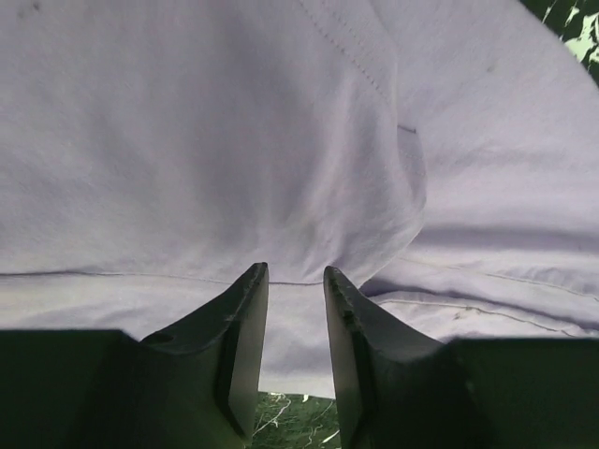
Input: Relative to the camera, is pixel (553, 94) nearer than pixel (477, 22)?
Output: No
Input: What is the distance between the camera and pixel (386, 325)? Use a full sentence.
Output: The z-distance from the camera to pixel (386, 325) is 0.086 meters.
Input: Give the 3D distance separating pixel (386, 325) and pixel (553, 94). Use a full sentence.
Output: The actual distance between pixel (386, 325) and pixel (553, 94) is close to 0.152 meters.
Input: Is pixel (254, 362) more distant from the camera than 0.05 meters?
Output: Yes
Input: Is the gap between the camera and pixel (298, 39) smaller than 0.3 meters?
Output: Yes
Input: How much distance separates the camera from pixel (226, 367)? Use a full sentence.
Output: The range from the camera to pixel (226, 367) is 0.064 meters.
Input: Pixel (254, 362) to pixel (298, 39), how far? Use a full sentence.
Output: Measured point to point, pixel (254, 362) and pixel (298, 39) are 0.109 meters apart.
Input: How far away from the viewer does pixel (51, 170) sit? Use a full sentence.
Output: Pixel (51, 170) is at a depth of 0.126 meters.
